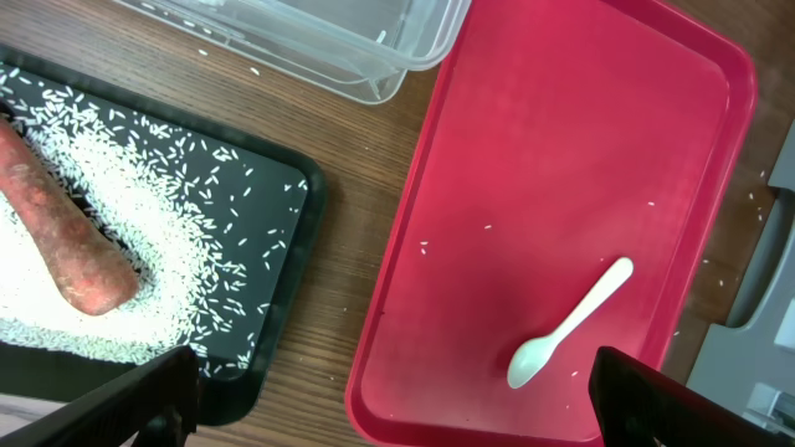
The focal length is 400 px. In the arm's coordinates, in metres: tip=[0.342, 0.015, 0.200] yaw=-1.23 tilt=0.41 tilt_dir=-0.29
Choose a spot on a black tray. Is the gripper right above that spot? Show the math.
Black tray: pixel (42, 374)
Spot straight below the gripper: (325, 233)
Gap right in the image ≈ -0.178 m
Gap up in the image ≈ -0.083 m
Image right, in the arm's axes = (cos(yaw), sin(yaw)) = (cos(-1.23), sin(-1.23)) = (0.334, -0.942)
Image up, in the arm's axes = (-sin(yaw), cos(yaw)) = (0.942, 0.334)
Move = gap right × image right + gap up × image up = -0.178 × (0.334, -0.942) + (-0.083) × (0.942, 0.334) = (-0.138, 0.140) m
Goal = tip + move = (0.342, 0.015) + (-0.138, 0.140) = (0.204, 0.155) m
Length of the move = √((-0.138)² + 0.140²) = 0.197 m
Lined up (within 0.02 m)? 0.197 ≥ 0.02, so no
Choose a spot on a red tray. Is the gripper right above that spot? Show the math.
Red tray: pixel (591, 111)
Spot straight below the gripper: (325, 233)
Gap right in the image ≈ 0.223 m
Gap up in the image ≈ 0.100 m
Image right, in the arm's axes = (cos(yaw), sin(yaw)) = (cos(-1.23), sin(-1.23)) = (0.334, -0.942)
Image up, in the arm's axes = (-sin(yaw), cos(yaw)) = (0.942, 0.334)
Move = gap right × image right + gap up × image up = 0.223 × (0.334, -0.942) + 0.100 × (0.942, 0.334) = (0.169, -0.177) m
Goal = tip + move = (0.342, 0.015) + (0.169, -0.177) = (0.511, -0.162) m
Length of the move = √(0.169² + (-0.177)²) = 0.245 m
Lined up (within 0.02 m)? 0.245 ≥ 0.02, so no
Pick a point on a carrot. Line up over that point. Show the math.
Carrot: pixel (95, 277)
Spot straight below the gripper: (325, 233)
Gap right in the image ≈ -0.135 m
Gap up in the image ≈ -0.017 m
Image right, in the arm's axes = (cos(yaw), sin(yaw)) = (cos(-1.23), sin(-1.23)) = (0.334, -0.942)
Image up, in the arm's axes = (-sin(yaw), cos(yaw)) = (0.942, 0.334)
Move = gap right × image right + gap up × image up = -0.135 × (0.334, -0.942) + (-0.017) × (0.942, 0.334) = (-0.061, 0.121) m
Goal = tip + move = (0.342, 0.015) + (-0.061, 0.121) = (0.281, 0.136) m
Length of the move = √((-0.061)² + 0.121²) = 0.136 m
Lined up already (within 0.02 m)? 0.136 ≥ 0.02, so no
